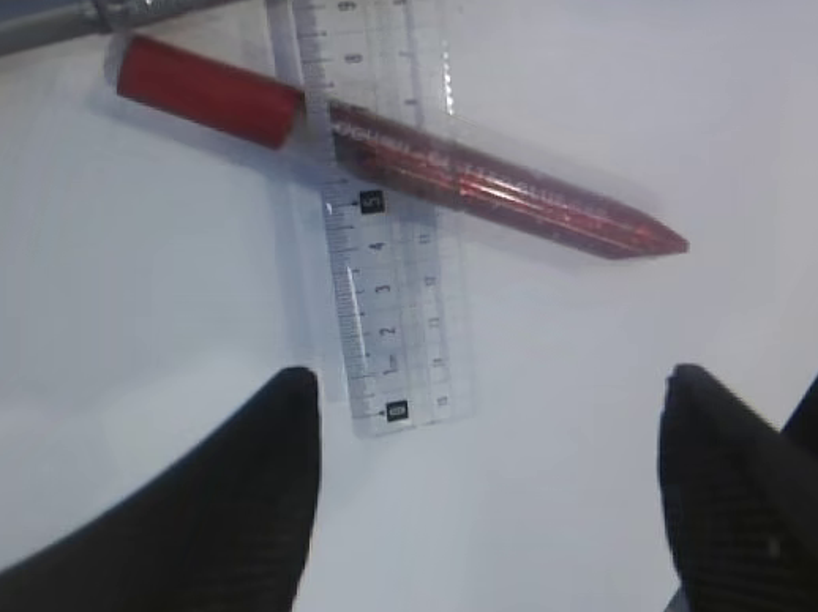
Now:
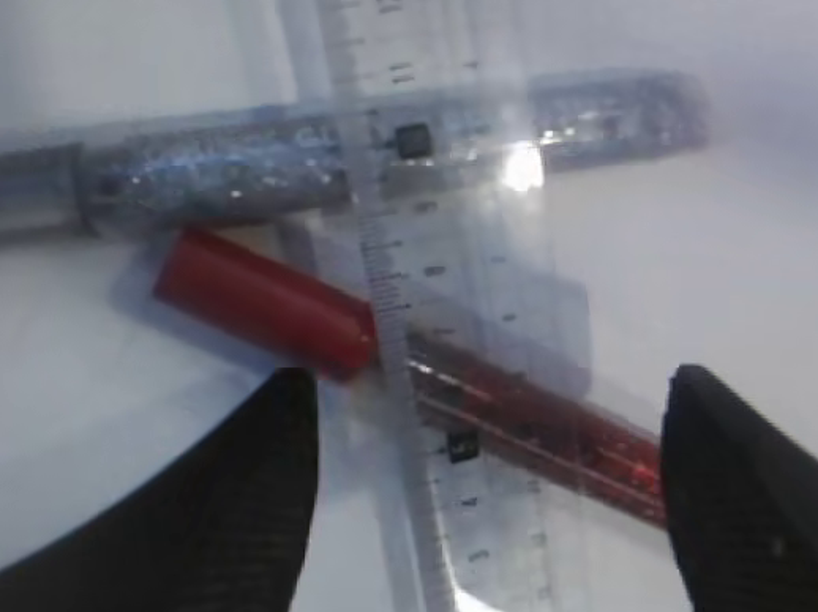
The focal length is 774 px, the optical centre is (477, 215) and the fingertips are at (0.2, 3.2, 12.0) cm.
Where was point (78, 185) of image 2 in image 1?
out of view
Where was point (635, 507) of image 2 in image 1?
[519, 220]
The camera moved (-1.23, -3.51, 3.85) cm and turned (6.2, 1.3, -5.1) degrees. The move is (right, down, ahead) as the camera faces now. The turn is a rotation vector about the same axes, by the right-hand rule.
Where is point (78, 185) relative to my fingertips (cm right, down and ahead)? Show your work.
In image 1: out of view, so can't triangulate
Depth ≈ 11.0 cm
Right of the camera = (x - centre x) * depth / focal length = (78 - 477) * 11.0 / 774 = -5.7 cm
Down from the camera = (y - centre y) * depth / focal length = (185 - 215) * 11.0 / 774 = -0.4 cm
From the fingertips = (right, down, depth) - fingertips = (-5.7, -0.4, 11.0) - (0.2, 3.2, 12.0) = (-5.9, -3.6, -1.0) cm
Is that point where the fingertips would close? no
